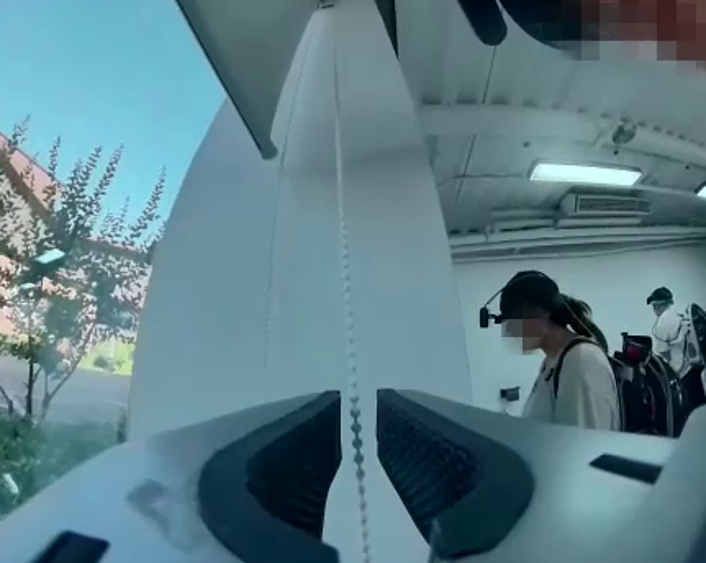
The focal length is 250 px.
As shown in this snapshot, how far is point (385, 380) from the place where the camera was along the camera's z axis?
20.1cm

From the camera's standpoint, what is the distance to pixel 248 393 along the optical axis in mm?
212

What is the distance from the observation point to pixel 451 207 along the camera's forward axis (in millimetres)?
2246

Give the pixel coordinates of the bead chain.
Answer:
[346, 262]

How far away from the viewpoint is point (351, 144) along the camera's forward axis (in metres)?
0.287

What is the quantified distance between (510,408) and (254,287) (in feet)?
8.891

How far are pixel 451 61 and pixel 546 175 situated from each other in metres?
1.031

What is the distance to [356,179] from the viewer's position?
0.267 metres

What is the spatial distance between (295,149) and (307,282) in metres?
0.192

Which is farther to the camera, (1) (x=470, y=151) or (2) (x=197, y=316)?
(1) (x=470, y=151)

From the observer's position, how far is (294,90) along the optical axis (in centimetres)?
35.5

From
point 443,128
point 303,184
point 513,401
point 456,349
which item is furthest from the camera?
point 513,401

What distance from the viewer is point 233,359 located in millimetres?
225

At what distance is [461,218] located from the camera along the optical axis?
7.956 ft

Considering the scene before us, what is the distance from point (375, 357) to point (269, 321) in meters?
0.107

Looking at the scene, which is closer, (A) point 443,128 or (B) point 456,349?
(B) point 456,349

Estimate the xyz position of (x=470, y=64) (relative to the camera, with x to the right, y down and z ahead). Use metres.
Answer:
(0.660, -1.201, 1.015)

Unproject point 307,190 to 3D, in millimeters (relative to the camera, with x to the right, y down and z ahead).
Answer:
(-54, -107, 276)
